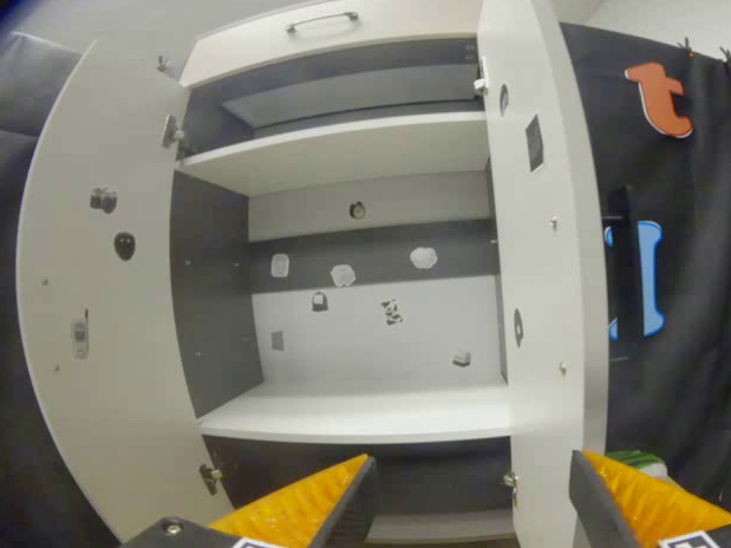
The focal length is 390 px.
**What's the depth of the cabinet @ (360, 261) in this frame?
1) 0.77 m
2) 0.47 m**
1

**Let me know the depth of pixel (322, 131).
1) 0.27 m
2) 0.50 m
3) 0.95 m**
2

**What's the depth to pixel (465, 348)?
1) 0.72 m
2) 0.20 m
3) 0.38 m**
1

**If you stretched a string from pixel (279, 498) straight to the cabinet @ (360, 261), how long would it be?
1) 0.67 m
2) 1.39 m
3) 2.89 m
4) 0.32 m**
1

**Is pixel (246, 59) in excess of 1 m from the lens?
1) Yes
2) No**
2

**What is the depth value of pixel (279, 498)?
1) 0.11 m
2) 0.05 m
3) 0.03 m**
1

**Say which is nearer to the lens: pixel (449, 78) or pixel (593, 150).
1) pixel (593, 150)
2) pixel (449, 78)**
2

**If I'm looking through this camera, how far away is pixel (702, 465)?
1) 1.19 m
2) 0.64 m
3) 2.21 m**
2

